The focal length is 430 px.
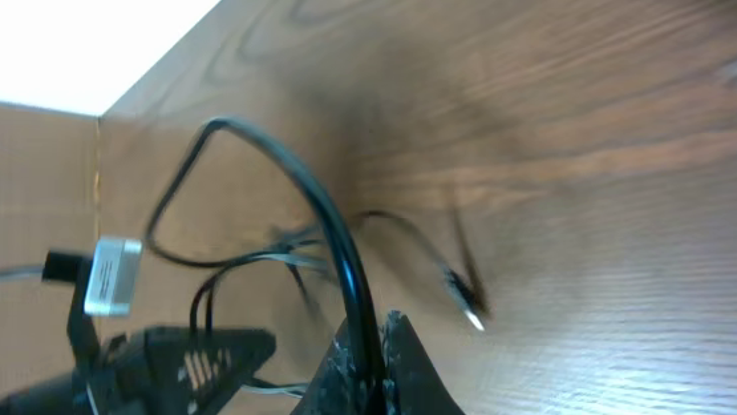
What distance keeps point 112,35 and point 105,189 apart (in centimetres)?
37.2

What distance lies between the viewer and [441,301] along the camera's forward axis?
1.112 ft

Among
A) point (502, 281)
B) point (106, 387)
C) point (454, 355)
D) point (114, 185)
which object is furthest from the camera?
point (114, 185)

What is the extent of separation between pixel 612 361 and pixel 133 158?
0.82 meters

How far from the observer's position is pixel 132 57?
73.4 centimetres

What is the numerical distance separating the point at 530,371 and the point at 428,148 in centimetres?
17.9

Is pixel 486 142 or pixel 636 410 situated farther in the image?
pixel 486 142

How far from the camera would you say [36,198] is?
871 mm

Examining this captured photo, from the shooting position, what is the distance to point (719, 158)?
225 mm

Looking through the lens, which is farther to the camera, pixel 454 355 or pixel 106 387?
pixel 454 355

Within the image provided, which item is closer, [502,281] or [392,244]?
[502,281]

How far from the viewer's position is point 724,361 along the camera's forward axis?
0.22 metres

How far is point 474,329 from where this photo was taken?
0.32 metres

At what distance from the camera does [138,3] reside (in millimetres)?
589

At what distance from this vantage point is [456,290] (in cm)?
33.1

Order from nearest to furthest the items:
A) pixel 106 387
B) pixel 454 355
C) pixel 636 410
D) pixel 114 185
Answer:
pixel 106 387, pixel 636 410, pixel 454 355, pixel 114 185

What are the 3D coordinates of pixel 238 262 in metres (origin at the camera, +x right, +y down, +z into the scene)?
(-0.163, 0.069, 0.542)

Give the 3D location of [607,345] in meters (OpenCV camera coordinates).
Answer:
(0.143, 0.083, 0.259)

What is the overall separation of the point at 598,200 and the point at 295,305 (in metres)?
0.32

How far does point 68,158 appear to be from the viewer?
917 millimetres

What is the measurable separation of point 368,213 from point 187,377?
0.653 feet

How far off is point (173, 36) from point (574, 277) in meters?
0.68

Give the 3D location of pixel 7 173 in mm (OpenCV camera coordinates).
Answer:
(-719, -67, 843)
